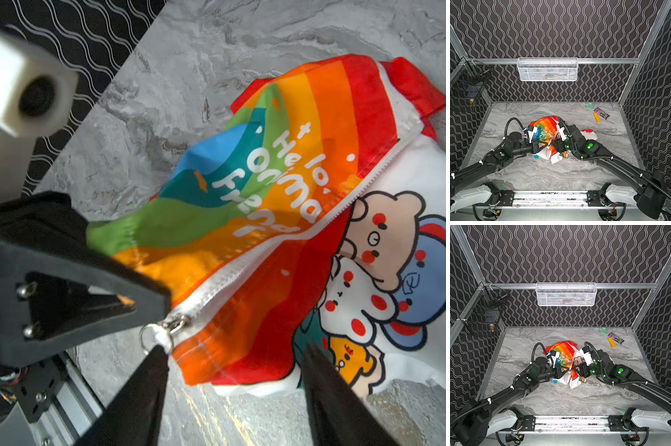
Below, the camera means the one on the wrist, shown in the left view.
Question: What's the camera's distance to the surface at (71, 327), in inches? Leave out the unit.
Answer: 5.1

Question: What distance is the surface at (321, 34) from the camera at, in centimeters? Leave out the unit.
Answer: 38.4

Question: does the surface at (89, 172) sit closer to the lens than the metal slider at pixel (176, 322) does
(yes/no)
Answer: no

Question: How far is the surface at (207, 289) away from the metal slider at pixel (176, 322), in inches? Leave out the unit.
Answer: 0.9

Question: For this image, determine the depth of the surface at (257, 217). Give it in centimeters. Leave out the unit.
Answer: 21.0

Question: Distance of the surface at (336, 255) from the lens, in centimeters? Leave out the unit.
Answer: 25.1

